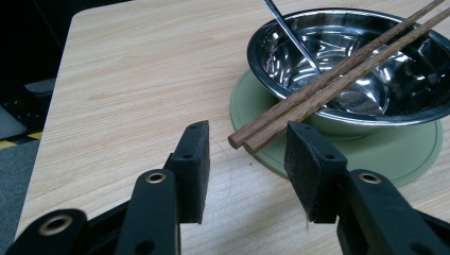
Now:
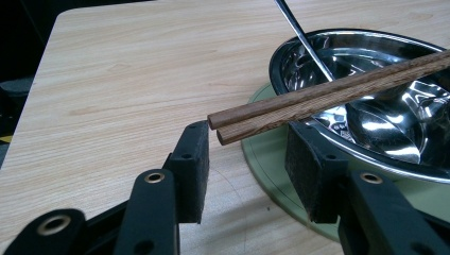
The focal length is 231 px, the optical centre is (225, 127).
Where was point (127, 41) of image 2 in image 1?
[134, 35]
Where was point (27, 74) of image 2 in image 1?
[48, 76]
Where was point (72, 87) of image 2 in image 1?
[89, 77]
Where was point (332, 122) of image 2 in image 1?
hidden
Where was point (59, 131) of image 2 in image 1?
[82, 112]
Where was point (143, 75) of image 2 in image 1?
[148, 64]
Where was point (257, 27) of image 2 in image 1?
[251, 13]
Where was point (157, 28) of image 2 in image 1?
[159, 21]
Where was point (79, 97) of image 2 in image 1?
[95, 85]
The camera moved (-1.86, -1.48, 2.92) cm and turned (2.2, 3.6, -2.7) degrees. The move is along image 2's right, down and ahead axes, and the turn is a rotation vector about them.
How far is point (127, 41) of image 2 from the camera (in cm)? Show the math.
Match in image 1: (134, 35)
Lens distortion: small
Corrected for the turn = (134, 35) rotated by (-2.2, -3.6, 2.7) degrees = (123, 38)
Disparity in x = 123 - 127 = -4 px, too small to triangulate
Depth ≈ 26.3 cm
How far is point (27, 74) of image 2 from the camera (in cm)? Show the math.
Match in image 1: (48, 76)
Lens distortion: small
Corrected for the turn = (48, 76) rotated by (-2.2, -3.6, 2.7) degrees = (28, 74)
Disparity in x = 28 - 27 = 1 px, too small to triangulate
Depth ≈ 110.3 cm
